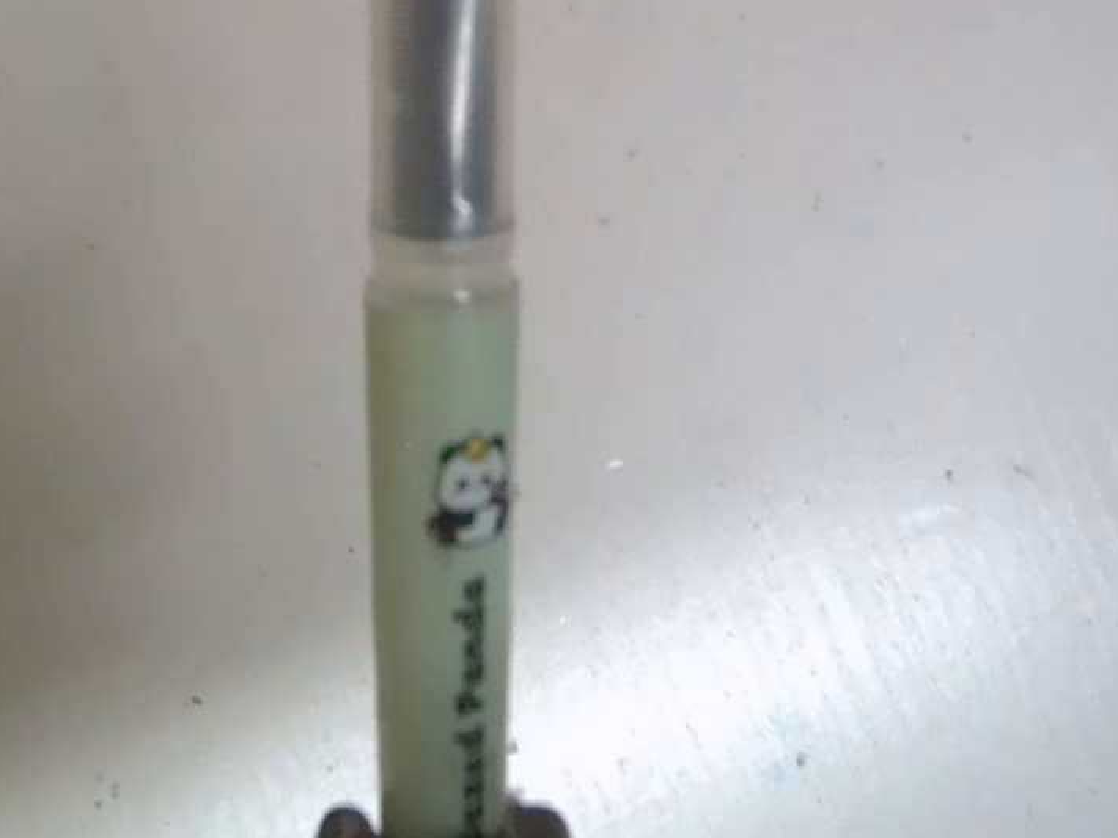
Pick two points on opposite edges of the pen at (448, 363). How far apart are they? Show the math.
Real size ≈ 1.1 cm
Opposite edges: (367, 363), (514, 363)
Size in the image = 514 - 367 = 147 px
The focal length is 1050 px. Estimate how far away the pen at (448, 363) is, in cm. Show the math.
Distance = focal length × real size / size in the image = 1050 × 1.1 / 147 = 7.9 cm
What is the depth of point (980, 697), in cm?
19.3
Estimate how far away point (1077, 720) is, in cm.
19.4
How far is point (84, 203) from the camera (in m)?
0.184
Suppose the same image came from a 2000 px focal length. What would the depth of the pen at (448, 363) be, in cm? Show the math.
Distance = focal length × real size / size in the image = 2000 × 1.1 / 147 = 15.0 cm
